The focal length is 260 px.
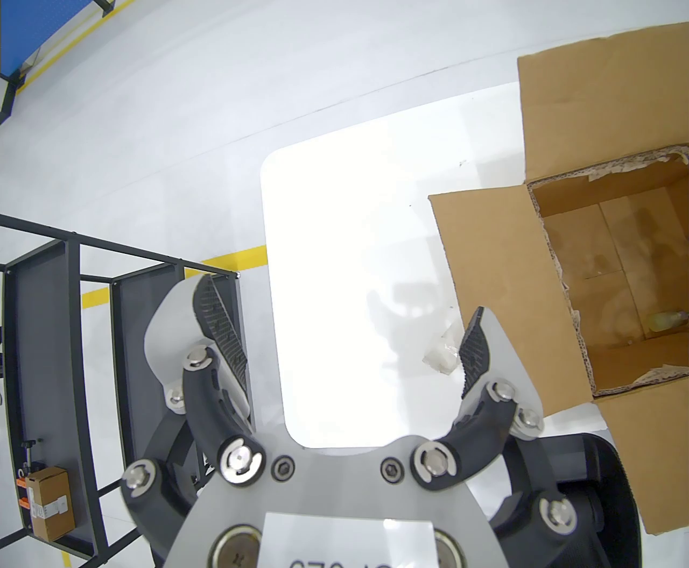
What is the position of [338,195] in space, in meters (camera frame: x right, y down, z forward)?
(0.008, -0.180, 0.494)

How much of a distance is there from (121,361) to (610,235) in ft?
4.773

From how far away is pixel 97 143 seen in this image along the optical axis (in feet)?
5.420

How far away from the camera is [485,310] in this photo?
0.378ft

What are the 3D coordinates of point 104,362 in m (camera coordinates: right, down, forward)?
(-1.315, 0.419, 1.404)

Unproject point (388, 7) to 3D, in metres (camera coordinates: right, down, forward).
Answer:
(0.278, -1.436, 1.211)

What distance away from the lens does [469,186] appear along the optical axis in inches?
17.14

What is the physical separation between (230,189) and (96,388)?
4.492ft

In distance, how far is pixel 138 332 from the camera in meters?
0.974

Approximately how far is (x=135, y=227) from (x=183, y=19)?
4.835 ft

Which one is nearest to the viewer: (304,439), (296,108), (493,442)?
(493,442)

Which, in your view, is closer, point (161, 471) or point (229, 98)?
point (161, 471)

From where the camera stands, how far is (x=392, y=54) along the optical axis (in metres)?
1.181

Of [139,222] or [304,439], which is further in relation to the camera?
[139,222]

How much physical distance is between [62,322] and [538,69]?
0.994m

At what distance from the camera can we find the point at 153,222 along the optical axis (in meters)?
1.426

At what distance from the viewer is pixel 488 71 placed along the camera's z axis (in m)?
1.058

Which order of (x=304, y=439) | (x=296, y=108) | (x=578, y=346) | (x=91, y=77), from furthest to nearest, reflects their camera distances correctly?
(x=91, y=77) > (x=296, y=108) > (x=304, y=439) > (x=578, y=346)

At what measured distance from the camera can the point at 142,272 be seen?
38.82 inches

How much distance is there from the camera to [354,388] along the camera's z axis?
0.448m

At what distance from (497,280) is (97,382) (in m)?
1.990

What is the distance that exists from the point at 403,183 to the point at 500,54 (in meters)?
1.200

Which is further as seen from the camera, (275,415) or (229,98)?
(229,98)
